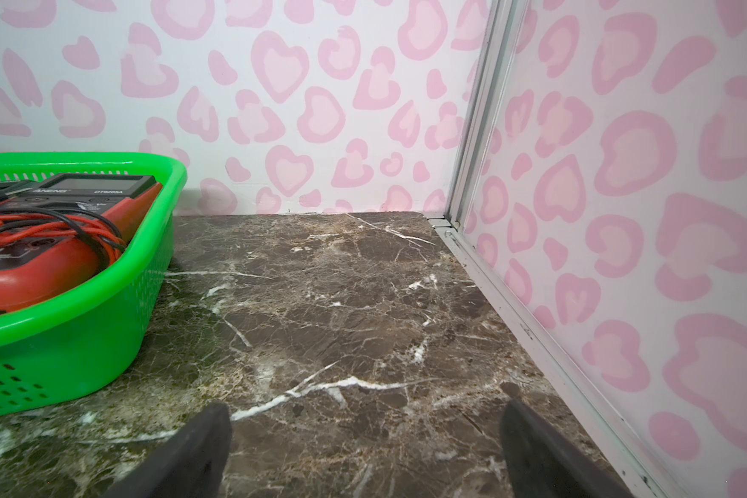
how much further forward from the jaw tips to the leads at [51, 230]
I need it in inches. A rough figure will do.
4
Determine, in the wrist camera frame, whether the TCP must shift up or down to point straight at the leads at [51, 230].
up
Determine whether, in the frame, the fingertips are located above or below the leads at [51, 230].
below
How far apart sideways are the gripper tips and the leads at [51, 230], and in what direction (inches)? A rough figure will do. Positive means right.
-7
